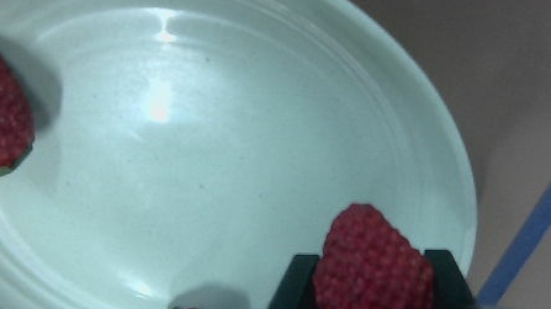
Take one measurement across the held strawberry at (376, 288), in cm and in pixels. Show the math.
True span ≈ 2.7 cm
Edges: (313, 288), (433, 288)
Span in the image = 433 - 313 = 120 px
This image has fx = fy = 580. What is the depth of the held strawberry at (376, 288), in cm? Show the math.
Depth = focal length · true span / span in the image = 580 · 2.7 / 120 = 13.1 cm
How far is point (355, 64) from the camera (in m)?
0.161
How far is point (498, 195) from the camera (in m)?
0.206
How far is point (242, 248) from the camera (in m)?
0.215
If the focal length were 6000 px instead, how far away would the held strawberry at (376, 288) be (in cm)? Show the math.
Depth = focal length · true span / span in the image = 6000 · 2.7 / 120 = 135.0 cm
